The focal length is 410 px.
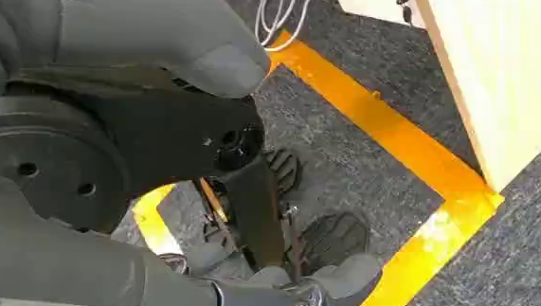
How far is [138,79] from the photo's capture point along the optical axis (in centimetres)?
28.2

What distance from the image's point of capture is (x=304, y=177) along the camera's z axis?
77.4 centimetres

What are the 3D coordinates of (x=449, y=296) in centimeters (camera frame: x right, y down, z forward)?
(25.4, 20.3, 57.2)

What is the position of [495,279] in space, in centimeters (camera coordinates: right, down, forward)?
(30.8, 17.2, 55.2)

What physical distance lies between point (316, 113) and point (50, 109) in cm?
64.5

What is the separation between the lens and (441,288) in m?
0.581

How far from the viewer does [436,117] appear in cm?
68.9

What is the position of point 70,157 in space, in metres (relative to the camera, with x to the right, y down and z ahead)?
(-0.107, 0.003, 0.218)

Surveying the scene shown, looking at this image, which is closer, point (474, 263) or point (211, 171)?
point (211, 171)

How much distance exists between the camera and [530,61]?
1.317ft

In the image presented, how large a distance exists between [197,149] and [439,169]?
0.459 m

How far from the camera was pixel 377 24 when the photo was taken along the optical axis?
834mm

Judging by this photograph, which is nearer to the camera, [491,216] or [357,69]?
[491,216]

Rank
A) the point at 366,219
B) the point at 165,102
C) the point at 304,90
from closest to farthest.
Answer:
the point at 165,102 → the point at 366,219 → the point at 304,90

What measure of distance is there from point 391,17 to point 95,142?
715 millimetres

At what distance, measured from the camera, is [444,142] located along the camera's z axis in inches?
26.16

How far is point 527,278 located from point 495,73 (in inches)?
12.46

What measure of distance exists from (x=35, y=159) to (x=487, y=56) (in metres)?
0.350

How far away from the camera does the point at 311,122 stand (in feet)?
2.686

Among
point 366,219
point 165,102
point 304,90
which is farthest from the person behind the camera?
point 304,90

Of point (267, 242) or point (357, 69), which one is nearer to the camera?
point (267, 242)

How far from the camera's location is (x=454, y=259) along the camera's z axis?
0.588 meters

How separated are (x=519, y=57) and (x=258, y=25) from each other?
2.368 feet
